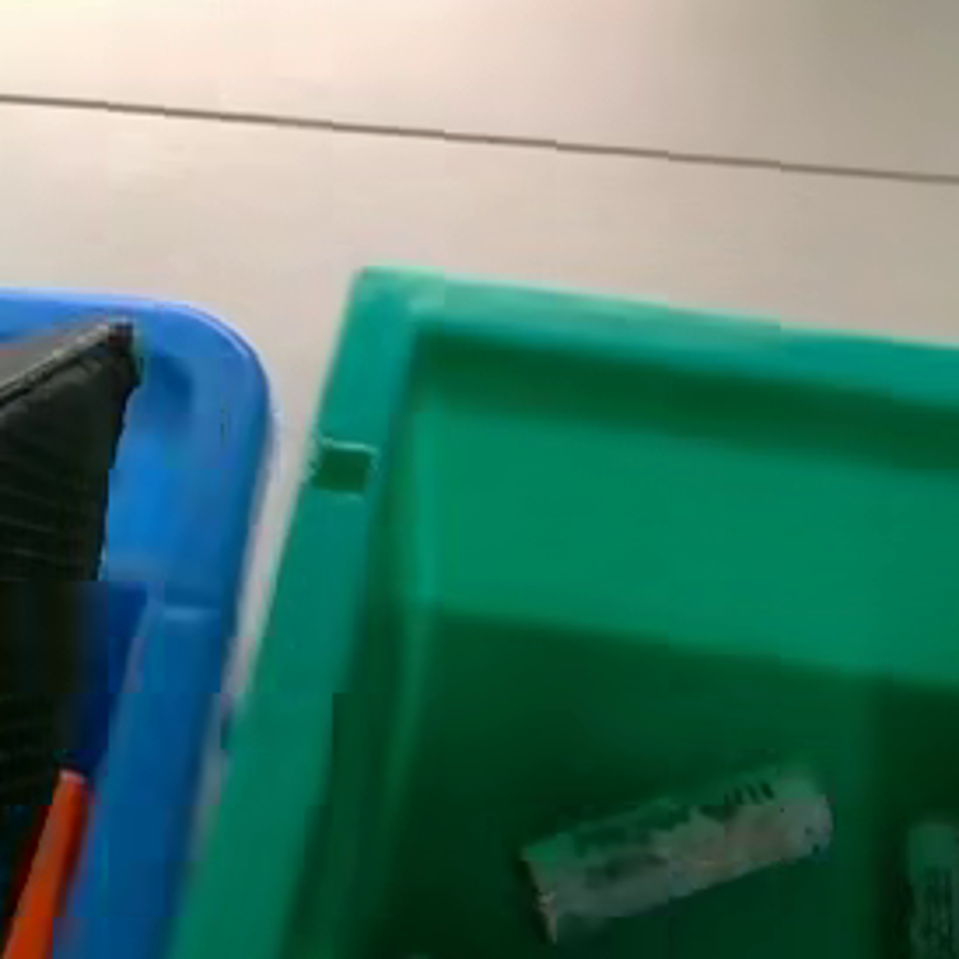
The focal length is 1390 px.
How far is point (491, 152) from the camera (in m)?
0.317
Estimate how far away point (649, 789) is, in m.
0.224
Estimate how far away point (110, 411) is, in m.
0.095
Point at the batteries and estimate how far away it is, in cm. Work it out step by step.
Location: (680, 852)
Opposite edges: (535, 896), (822, 795)
Apparent span = √((822 − 535)² + (896 − 795)²) = 304 px
Real span ≈ 5.0 cm
Depth = focal length × real span ÷ apparent span = 1390 × 5.0 ÷ 304 = 22.9 cm
